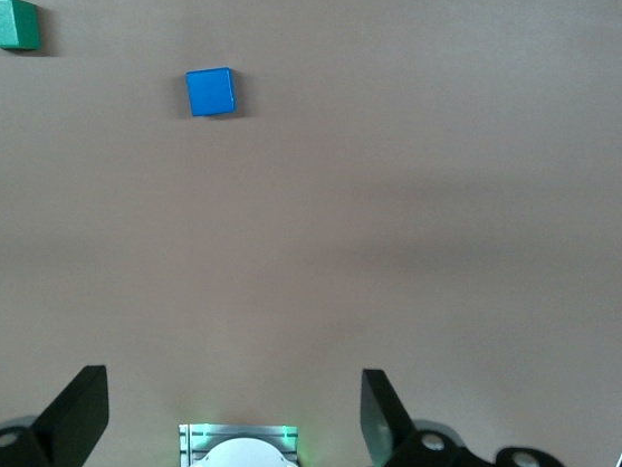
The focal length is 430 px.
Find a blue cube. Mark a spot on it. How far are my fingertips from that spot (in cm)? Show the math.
Where the fingertips would meet: at (239, 379), depth ≈ 16.4 cm
Blue cube: at (210, 91), depth ≈ 49.4 cm
Forward = object depth - fingertip depth = 49.4 - 16.4 = 33.0 cm
Right of the fingertips ≈ -5.4 cm
Down from the fingertips ≈ -20.9 cm
Total distance = √(forward² + right² + down²) = √(33.0² + (-5.4)² + (-20.9)²) = 39.4 cm
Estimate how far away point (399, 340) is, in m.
0.66
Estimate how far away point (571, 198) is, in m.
0.60
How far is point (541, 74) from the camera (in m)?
0.54
